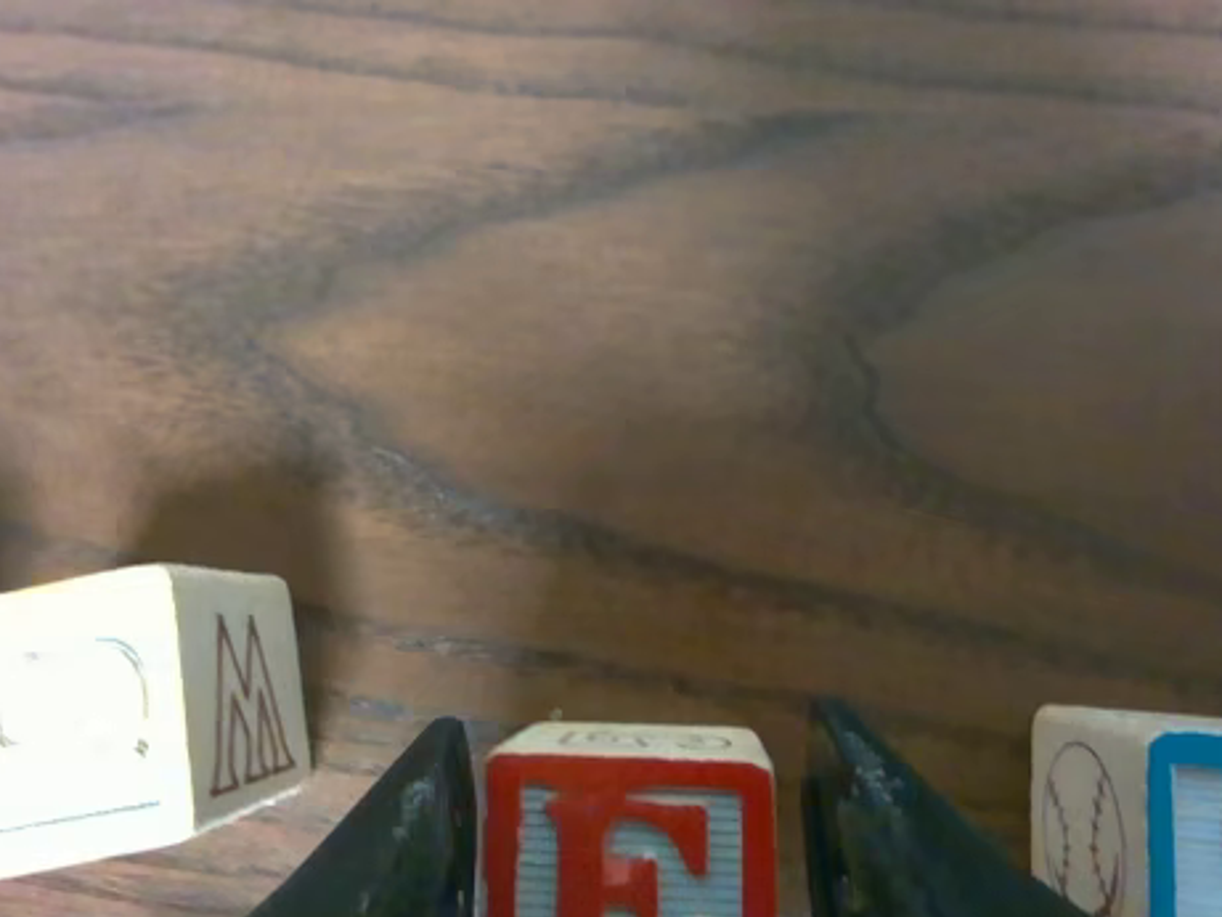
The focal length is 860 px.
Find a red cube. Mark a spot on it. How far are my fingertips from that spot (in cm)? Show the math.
Where the fingertips would meet: pixel (614, 788), depth ~ 9.5 cm
Red cube: pixel (629, 807), depth ~ 8.5 cm
Ahead = object depth - fingertip depth = 8.5 - 9.5 = -1.0 cm
Right of the fingertips ~ 0.1 cm
Down from the fingertips ~ -0.2 cm
Total distance = sqrt(ahead**2 + right**2 + down**2) = sqrt((-1.0)**2 + 0.1**2 + (-0.2)**2) = 1.0 cm
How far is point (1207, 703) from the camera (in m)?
0.112
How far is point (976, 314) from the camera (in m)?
0.124
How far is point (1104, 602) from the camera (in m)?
0.115
